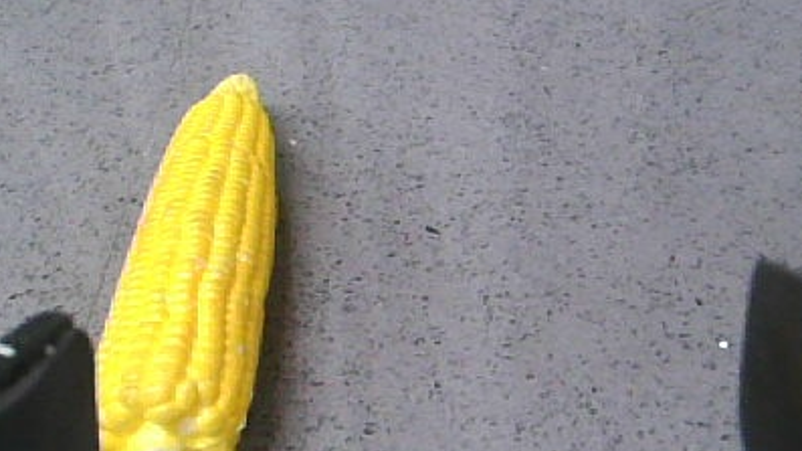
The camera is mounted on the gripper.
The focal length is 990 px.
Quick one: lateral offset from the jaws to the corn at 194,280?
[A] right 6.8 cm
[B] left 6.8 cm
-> [B] left 6.8 cm
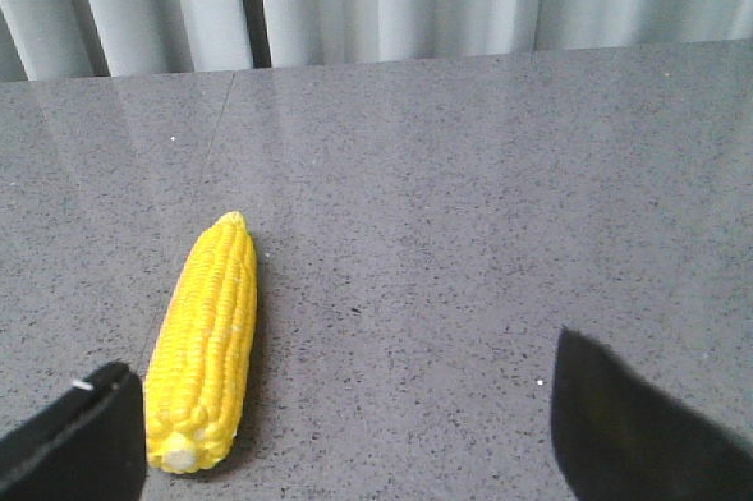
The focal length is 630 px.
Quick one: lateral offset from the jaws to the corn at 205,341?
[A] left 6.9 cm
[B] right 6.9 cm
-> [A] left 6.9 cm
